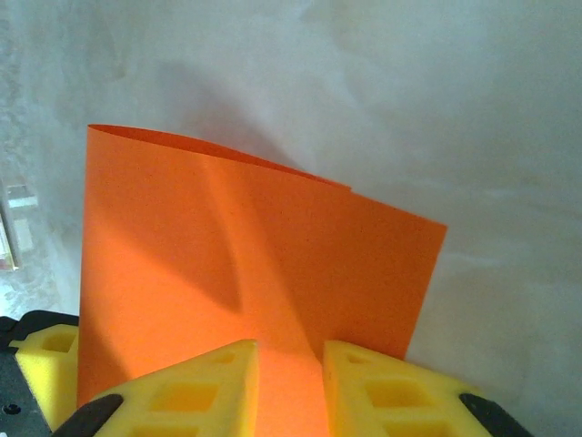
Q: From this vantage point, how far off is the spot at pixel column 39, row 296 (inches)? Reply in plain English.
A: It's about 11.6 inches away.
Q: Say which is more distant from the camera: the spot at pixel column 379, row 74 or the spot at pixel column 306, row 411. Reply in plain English.
A: The spot at pixel column 306, row 411 is further.
Q: Estimate the distance from the camera to the spot at pixel column 39, row 132. [inches] Reply in plain English.
A: 8.5 inches.
Q: For this photo, is the spot at pixel column 204, row 346 or the spot at pixel column 463, row 160 closer to the camera? Reply in plain English.
A: The nearer one is the spot at pixel column 463, row 160.
Q: Give the 3D distance separating the spot at pixel column 463, row 160 and the spot at pixel column 511, row 263. [inches] Reply in plain English.
A: That's roughly 0.8 inches.
Q: I want to know how far the spot at pixel column 204, row 346 is from the spot at pixel column 379, row 74. [inches] Reply in plain English.
A: That's roughly 3.5 inches.
Q: Need depth of the spot at pixel column 511, row 263 from the camera. [inches] Reply in plain English.
A: About 2.4 inches from the camera.
